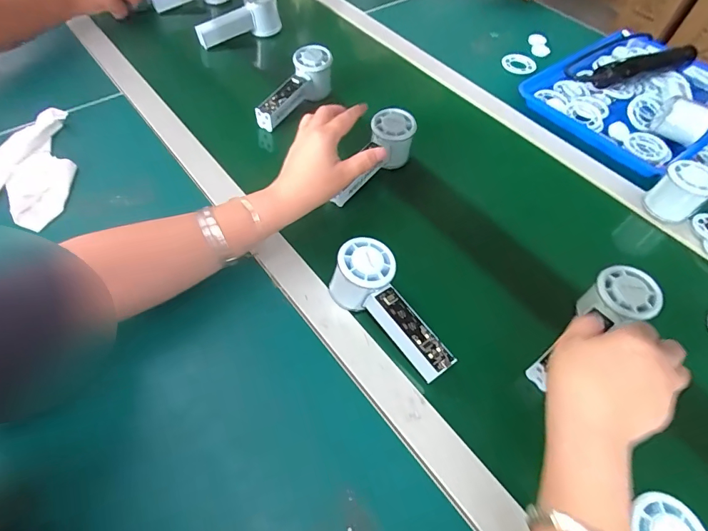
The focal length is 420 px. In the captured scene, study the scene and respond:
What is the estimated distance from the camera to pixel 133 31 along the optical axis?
76.9 cm

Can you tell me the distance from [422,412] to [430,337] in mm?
68

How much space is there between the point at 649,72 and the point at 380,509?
0.797 metres

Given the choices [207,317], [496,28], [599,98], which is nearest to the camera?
[207,317]

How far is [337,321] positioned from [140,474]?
0.715ft

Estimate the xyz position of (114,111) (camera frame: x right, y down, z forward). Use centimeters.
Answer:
(-35.4, -22.6, 60.6)

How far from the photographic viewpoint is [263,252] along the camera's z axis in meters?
0.467

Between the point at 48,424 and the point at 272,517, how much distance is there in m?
0.210

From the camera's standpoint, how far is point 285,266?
1.542 ft

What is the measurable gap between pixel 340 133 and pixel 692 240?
0.462 meters

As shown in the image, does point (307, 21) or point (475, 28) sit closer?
point (475, 28)

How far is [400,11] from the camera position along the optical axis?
856 millimetres

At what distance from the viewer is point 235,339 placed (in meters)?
0.405

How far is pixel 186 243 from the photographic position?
0.405m

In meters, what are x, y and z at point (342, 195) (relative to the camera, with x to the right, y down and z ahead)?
(-0.016, -0.087, 0.527)

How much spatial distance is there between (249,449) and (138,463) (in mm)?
92

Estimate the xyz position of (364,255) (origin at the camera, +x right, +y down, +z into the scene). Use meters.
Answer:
(0.009, -0.010, 0.416)

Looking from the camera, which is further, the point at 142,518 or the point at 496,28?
the point at 496,28

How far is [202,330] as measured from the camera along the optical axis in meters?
0.405

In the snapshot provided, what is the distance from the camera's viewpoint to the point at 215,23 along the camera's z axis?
2.338ft

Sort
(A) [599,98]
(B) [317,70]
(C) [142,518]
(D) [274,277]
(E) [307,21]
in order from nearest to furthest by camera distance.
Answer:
(C) [142,518], (D) [274,277], (B) [317,70], (A) [599,98], (E) [307,21]

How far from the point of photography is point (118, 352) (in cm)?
38.5

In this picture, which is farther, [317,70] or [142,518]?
[317,70]
